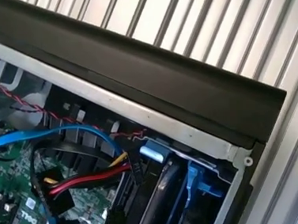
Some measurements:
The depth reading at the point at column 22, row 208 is 40 centimetres.
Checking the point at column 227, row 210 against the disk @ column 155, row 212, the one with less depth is the point at column 227, row 210.
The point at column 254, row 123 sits 17 centimetres from the camera.
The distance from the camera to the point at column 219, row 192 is 22 centimetres.
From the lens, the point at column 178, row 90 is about 19 centimetres away.
